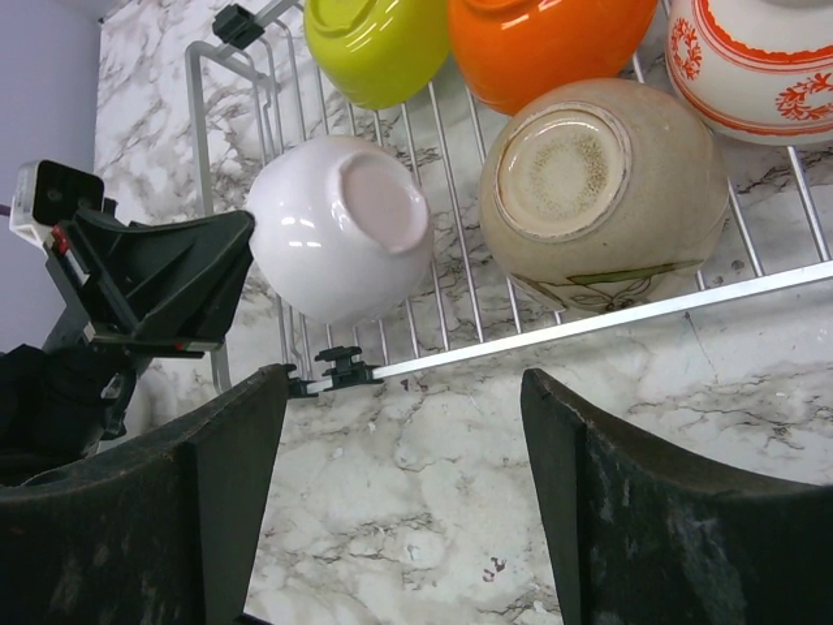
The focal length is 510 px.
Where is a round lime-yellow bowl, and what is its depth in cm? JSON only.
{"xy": [380, 48], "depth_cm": 30.6}
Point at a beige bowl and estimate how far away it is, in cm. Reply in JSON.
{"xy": [605, 192], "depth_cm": 20.2}
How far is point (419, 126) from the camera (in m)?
0.390
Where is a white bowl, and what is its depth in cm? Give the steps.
Location: (342, 240)
Opposite edges: (290, 151), (390, 307)
Size in pixels = √((390 − 290)² + (307 − 151)²) = 185 px
Actual size ≈ 9.8 cm
Distance from the camera = focal length × actual size / size in pixels = 510 × 9.8 / 185 = 27.0 cm
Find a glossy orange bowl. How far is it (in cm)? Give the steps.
Location: (518, 48)
Opposite edges: (456, 57), (629, 57)
Size in pixels = 629 − 456 = 173 px
Actual size ≈ 9.1 cm
Distance from the camera = focal length × actual size / size in pixels = 510 × 9.1 / 173 = 26.8 cm
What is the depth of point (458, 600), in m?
0.344
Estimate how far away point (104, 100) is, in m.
0.686
